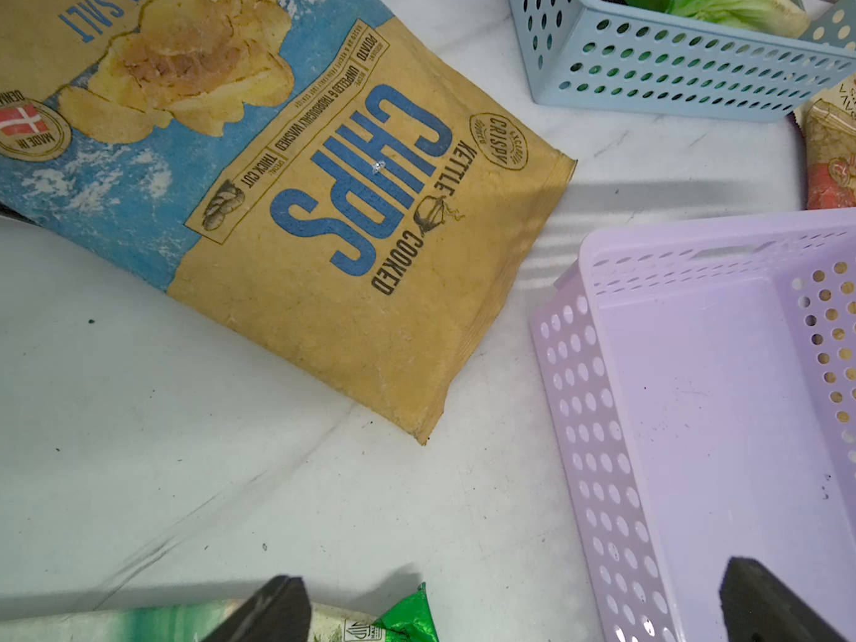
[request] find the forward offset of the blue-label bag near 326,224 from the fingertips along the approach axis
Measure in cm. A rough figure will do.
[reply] 16cm
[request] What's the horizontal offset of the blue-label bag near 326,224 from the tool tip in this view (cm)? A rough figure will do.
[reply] Left 8cm
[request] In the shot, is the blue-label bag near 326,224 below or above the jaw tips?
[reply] Above
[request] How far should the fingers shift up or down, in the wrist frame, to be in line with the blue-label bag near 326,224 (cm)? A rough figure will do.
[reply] Up 5cm
